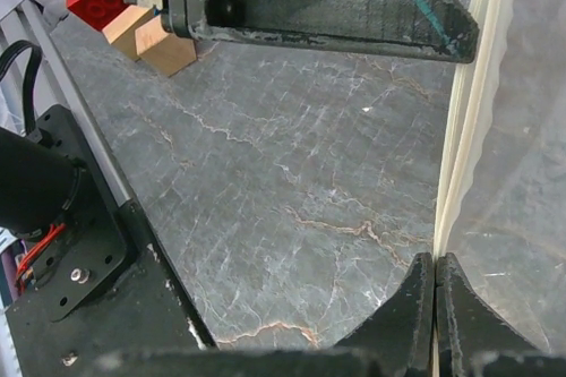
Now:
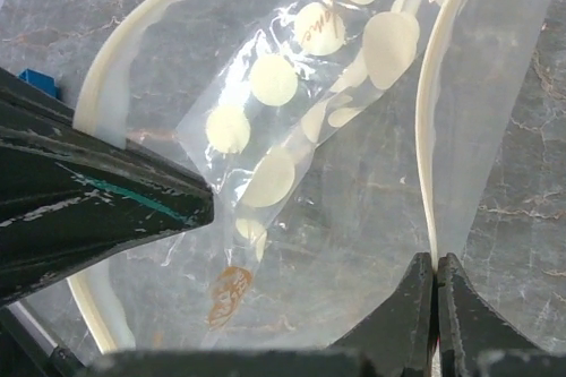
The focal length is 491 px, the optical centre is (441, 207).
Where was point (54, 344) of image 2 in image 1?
[127, 197]
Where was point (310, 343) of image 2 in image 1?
[388, 253]
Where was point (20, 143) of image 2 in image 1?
moved
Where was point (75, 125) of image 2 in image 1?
out of view
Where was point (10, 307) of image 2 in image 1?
[97, 155]
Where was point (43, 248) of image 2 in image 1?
moved
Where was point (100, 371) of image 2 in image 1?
on the gripper
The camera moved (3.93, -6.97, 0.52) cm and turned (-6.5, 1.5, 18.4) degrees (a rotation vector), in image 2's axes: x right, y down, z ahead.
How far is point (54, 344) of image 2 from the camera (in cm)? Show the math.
Same point in image 1: (127, 197)
Lens distortion: small
Corrected for the turn = (127, 197) rotated by (6.5, -1.5, -18.4) degrees = (114, 245)
Shift in y = 245 − 344 = -99 px
Pixels from centre = 245 − 207 = 38 px
Depth = (focal length × move down − pixels from centre × move ahead) ÷ shift = (491 × (-6.97) − 38 × 0.52) ÷ (-99) = (-3422.27 − 19.76) ÷ (-99) = -3442.03 ÷ (-99) = 34.8 cm
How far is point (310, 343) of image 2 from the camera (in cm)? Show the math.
Same point in image 1: (388, 253)
Lens distortion: small
Corrected for the turn = (388, 253) rotated by (6.5, -1.5, -18.4) degrees = (384, 215)
Shift in y = 215 − 343 = -128 px
Pixels from centre = 215 − 207 = 8 px
Depth = (focal length × move down − pixels from centre × move ahead) ÷ shift = (491 × (-6.97) − 8 × 0.52) ÷ (-128) = (-3422.27 − 4.16) ÷ (-128) = -3426.43 ÷ (-128) = 26.8 cm
